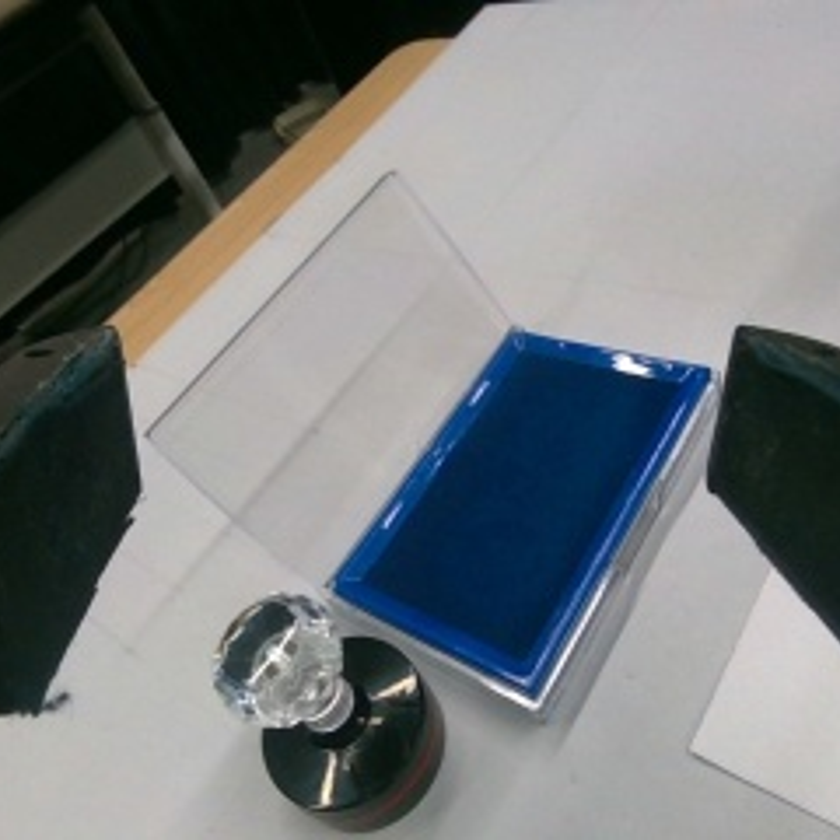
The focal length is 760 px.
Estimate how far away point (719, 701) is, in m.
0.210
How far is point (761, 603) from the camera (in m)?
0.223
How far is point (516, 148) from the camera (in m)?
0.442
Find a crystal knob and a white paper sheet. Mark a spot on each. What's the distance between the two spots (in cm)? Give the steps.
Crystal knob: at (285, 687), depth ~ 18.6 cm
White paper sheet: at (834, 747), depth ~ 19.3 cm
Gap across the image ~ 14.2 cm
Depth gap = 19.3 - 18.6 = 0.7 cm
Distance = sqrt(gap across the image**2 + depth gap**2) = sqrt(14.2**2 + 0.7**2) = 14.2 cm
